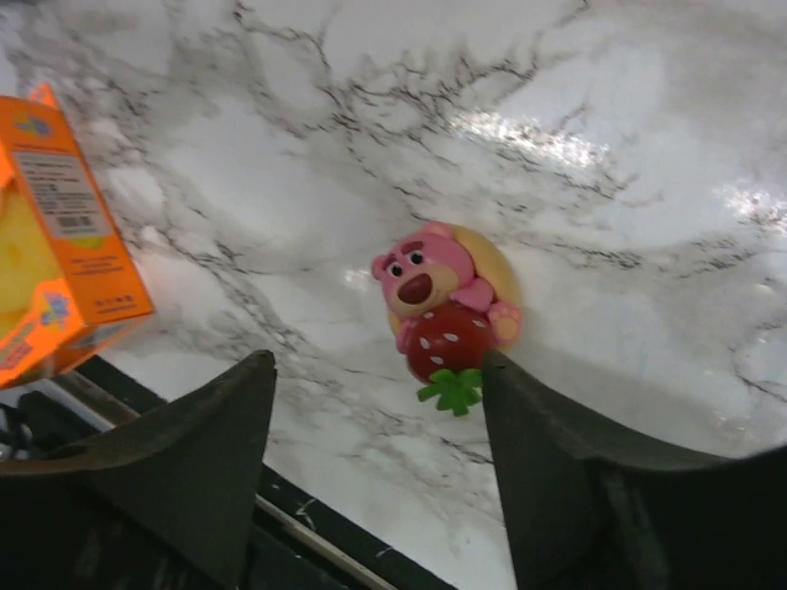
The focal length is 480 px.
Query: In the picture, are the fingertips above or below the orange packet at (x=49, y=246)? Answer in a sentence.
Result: The fingertips appear below the orange packet at (x=49, y=246) in the picture.
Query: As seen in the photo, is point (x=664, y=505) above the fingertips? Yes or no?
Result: No.
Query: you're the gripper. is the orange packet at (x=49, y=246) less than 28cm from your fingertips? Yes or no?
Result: Yes
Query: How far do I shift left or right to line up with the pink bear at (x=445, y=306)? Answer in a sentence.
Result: I need to move sideways to line up with the pink bear at (x=445, y=306), and the move is 2.3cm to the right.
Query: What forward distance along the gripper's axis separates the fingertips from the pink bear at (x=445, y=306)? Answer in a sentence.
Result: The remaining forward travel before the fingers are even with the pink bear at (x=445, y=306) is 2.5cm.
